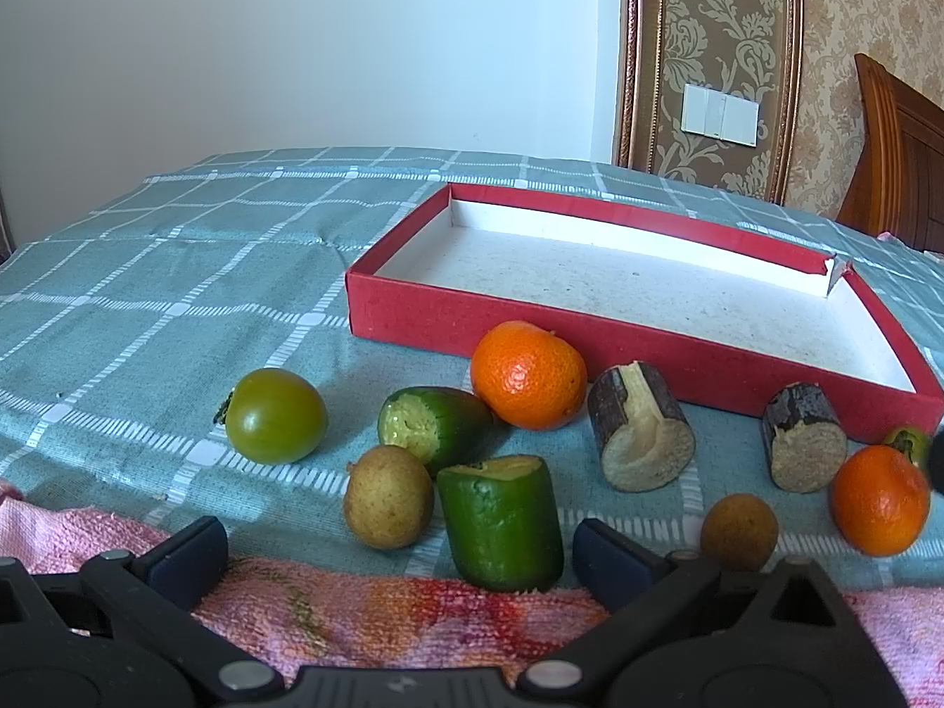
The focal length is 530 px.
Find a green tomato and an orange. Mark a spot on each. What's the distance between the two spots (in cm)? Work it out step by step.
Green tomato: pixel (276, 419), depth ≈ 17.0 cm
Orange: pixel (526, 372), depth ≈ 17.5 cm
Gap in the image plane ≈ 8.5 cm
Depth gap = 17.5 - 17.0 = 0.5 cm
Straight-line distance = sqrt(gap in the image plane^2 + depth gap^2) = sqrt(8.5^2 + 0.5^2) = 8.5 cm
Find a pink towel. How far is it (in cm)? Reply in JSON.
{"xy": [292, 614], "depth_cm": 11.7}
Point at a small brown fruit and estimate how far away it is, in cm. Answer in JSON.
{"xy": [741, 528], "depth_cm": 12.8}
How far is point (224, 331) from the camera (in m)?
0.262
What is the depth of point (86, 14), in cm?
63.2
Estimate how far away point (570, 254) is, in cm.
33.2
